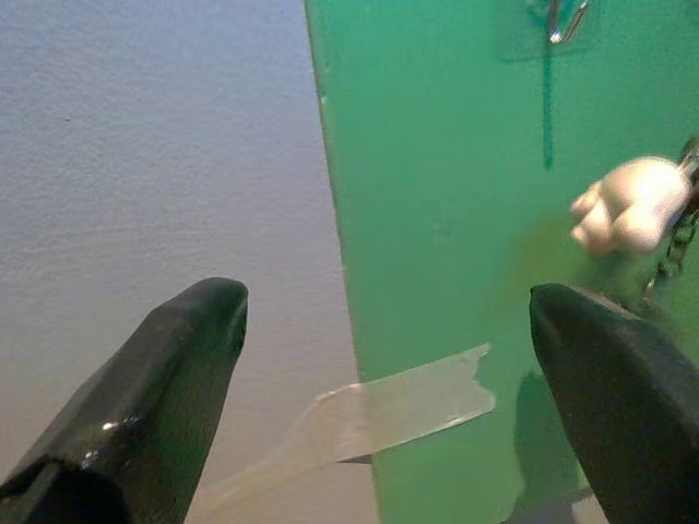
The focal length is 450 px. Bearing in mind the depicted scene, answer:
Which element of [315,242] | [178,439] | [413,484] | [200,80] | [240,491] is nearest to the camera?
[178,439]

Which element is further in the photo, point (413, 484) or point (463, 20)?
point (413, 484)

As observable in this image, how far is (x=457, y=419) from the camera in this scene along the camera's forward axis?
0.241 m

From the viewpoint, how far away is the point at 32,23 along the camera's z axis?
0.135 meters

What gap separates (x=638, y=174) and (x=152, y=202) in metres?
0.173

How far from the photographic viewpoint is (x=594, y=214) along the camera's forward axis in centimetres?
16.6

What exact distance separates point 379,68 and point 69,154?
0.368 ft

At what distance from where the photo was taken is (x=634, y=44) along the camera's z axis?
196mm

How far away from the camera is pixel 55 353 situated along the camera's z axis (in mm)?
168

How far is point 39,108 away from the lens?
0.465 feet

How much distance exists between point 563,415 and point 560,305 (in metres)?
0.022

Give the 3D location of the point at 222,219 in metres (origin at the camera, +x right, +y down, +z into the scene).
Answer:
(-0.050, -0.016, 0.170)

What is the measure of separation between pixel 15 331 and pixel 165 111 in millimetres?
97

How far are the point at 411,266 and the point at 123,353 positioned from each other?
147 millimetres

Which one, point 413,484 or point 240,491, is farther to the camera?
point 413,484

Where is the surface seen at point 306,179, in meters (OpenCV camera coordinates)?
(-0.018, -0.032, 0.173)

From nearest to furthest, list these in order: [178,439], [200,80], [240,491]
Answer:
1. [178,439]
2. [200,80]
3. [240,491]

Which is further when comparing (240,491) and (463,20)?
(240,491)

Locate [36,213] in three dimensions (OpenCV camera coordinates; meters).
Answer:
(-0.108, -0.016, 0.151)

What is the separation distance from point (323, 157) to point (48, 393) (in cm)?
14.1

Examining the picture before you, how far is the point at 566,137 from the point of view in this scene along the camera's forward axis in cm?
19.9

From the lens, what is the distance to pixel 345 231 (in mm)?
185

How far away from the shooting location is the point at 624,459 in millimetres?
68
